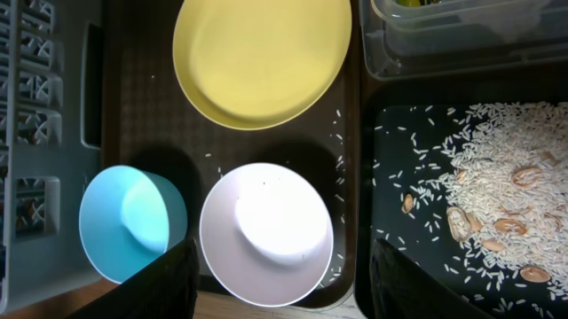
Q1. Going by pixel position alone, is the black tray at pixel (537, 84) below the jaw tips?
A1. No

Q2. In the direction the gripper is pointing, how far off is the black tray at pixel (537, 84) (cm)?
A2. 15.1

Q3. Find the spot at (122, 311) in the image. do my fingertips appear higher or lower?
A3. Higher

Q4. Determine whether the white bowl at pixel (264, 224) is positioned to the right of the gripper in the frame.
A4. No

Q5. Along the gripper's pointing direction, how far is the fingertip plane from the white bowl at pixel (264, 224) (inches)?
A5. 6.2

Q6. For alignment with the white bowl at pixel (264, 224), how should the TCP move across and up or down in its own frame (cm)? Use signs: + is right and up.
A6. [-1.7, -10.6]

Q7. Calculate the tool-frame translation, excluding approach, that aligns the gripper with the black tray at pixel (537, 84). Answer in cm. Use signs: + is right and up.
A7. [19.4, 3.2]

